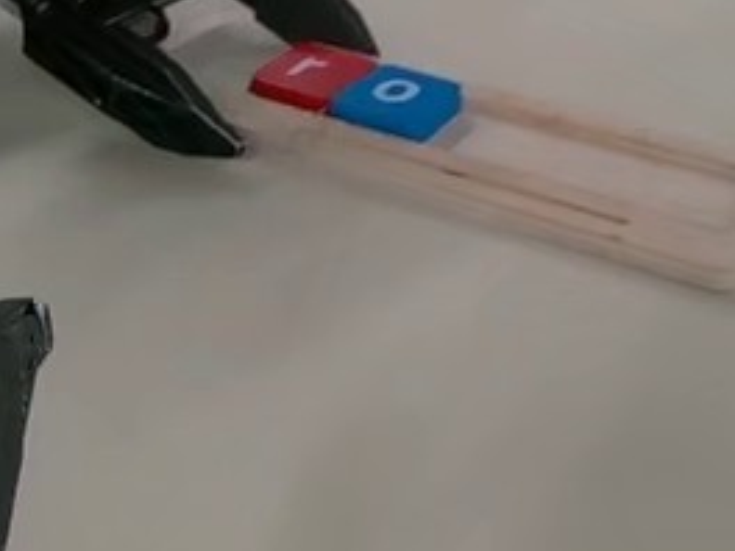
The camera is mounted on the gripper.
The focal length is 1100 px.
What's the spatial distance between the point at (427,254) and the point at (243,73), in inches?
It comes to 4.8 inches.

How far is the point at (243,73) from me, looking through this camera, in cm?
Estimated at 39.3 centimetres.

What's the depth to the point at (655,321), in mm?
Depth: 281 millimetres.

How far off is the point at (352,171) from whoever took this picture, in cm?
34.7 centimetres.

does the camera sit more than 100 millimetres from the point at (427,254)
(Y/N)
Y

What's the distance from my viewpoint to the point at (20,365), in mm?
The point at (20,365) sits about 99 millimetres away.

